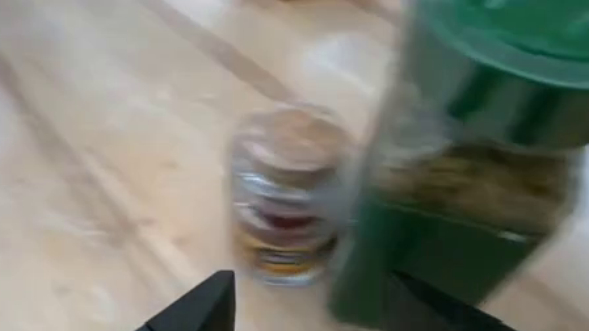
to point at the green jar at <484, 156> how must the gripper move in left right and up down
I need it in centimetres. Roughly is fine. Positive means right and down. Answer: (3, -4)
